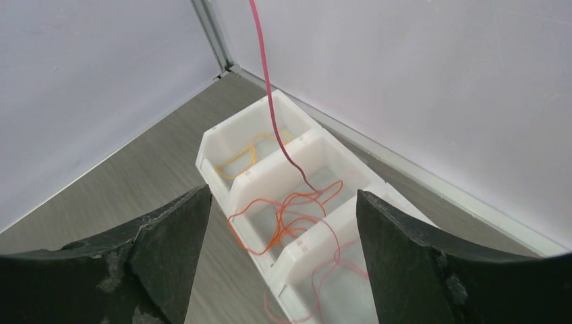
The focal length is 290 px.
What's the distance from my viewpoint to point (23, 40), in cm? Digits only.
46.9
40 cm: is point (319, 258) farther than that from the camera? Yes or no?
no
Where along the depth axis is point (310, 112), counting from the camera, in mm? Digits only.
569
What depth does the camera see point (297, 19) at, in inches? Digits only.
17.5
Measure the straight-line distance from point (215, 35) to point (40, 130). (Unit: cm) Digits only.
39.8
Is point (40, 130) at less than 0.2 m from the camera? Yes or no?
no
